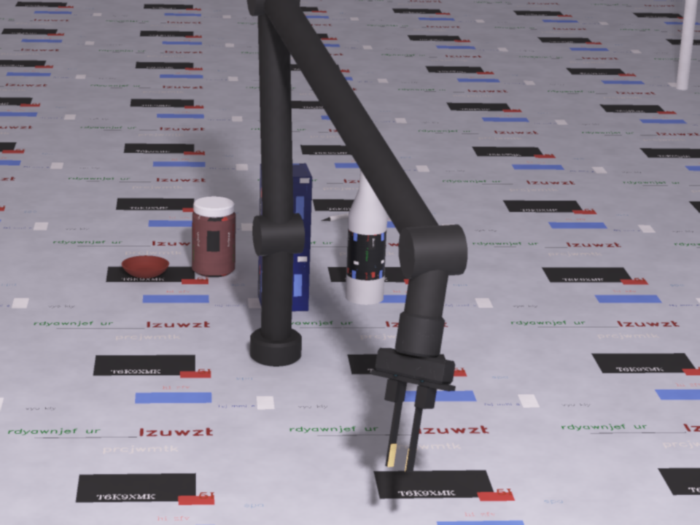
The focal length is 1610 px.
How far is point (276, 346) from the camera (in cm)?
225.0
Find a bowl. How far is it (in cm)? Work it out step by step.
Position in the image: (145, 266)
Opposite edges: (122, 266), (167, 266)
Size in the image = 167 − 122 = 45 px
Real size ≈ 7.1 cm
Distance = focal length × real size / size in the image = 1610 × 7.1 / 45 = 254.0 cm
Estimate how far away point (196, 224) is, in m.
2.56
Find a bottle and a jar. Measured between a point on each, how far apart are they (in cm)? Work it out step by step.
Bottle: at (366, 247), depth ≈ 246.4 cm
Jar: at (214, 237), depth ≈ 255.2 cm
Offset across the image ≈ 24.2 cm
Depth offset = 255.2 − 246.4 = 8.8 cm
Straight-line distance = √(offset across the image² + depth offset²) = √(24.2² + 8.8²) = 25.8 cm
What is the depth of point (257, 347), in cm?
225.9
